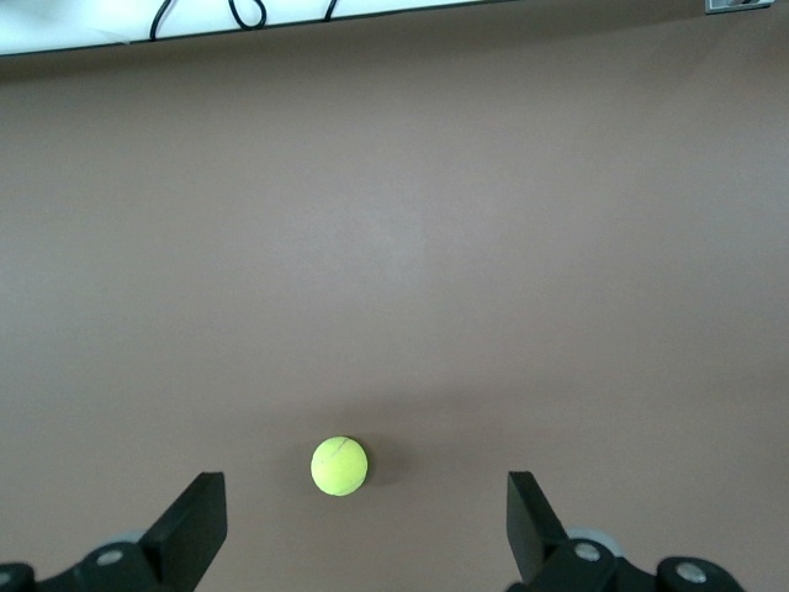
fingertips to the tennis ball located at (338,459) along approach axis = 37.6 cm
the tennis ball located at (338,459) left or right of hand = Left
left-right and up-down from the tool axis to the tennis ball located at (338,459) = Left: 6.0 cm, down: 15.4 cm
